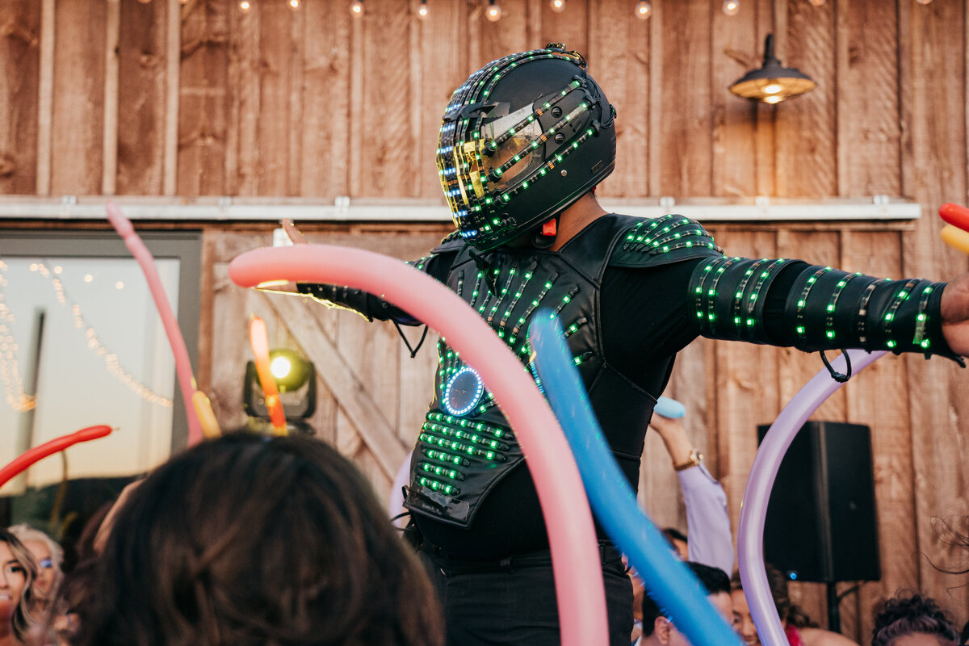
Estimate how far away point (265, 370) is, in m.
2.721
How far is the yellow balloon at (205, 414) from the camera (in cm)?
234.0
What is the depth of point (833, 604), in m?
4.004
